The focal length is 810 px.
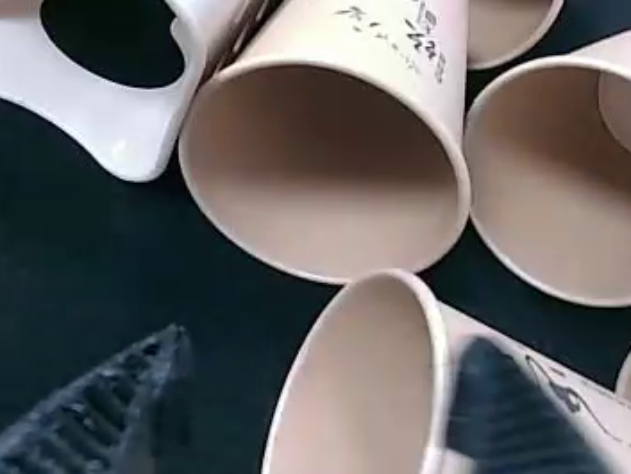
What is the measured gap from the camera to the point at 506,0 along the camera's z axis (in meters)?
0.304

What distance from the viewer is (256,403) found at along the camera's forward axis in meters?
0.210

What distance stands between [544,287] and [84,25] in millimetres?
161

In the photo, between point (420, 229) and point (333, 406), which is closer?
point (333, 406)

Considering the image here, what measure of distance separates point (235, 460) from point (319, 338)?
37 millimetres

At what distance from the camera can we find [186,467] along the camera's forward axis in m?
0.197

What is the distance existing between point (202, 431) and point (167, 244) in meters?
0.051

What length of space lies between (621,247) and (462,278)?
0.181ft

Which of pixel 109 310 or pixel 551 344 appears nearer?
pixel 109 310

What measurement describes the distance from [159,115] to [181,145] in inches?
1.23

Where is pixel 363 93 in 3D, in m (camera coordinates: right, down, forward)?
(0.015, -0.045, 0.259)

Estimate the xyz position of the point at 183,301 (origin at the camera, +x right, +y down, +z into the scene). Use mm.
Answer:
(-35, 17, 215)

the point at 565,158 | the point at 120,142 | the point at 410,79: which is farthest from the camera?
the point at 565,158

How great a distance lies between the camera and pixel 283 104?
0.246 meters

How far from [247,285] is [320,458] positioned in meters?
0.051

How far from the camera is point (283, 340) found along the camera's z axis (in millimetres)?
219

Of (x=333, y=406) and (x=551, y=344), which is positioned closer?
(x=333, y=406)

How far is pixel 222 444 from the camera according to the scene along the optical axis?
20.2 cm

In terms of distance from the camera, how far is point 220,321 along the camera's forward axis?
0.216 metres

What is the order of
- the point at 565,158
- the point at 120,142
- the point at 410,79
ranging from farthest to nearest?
the point at 565,158 > the point at 120,142 > the point at 410,79

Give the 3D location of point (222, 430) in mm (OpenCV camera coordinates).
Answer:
(-23, 48, 204)

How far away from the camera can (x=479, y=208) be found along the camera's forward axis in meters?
0.257

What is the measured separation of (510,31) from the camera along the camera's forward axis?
0.964 ft
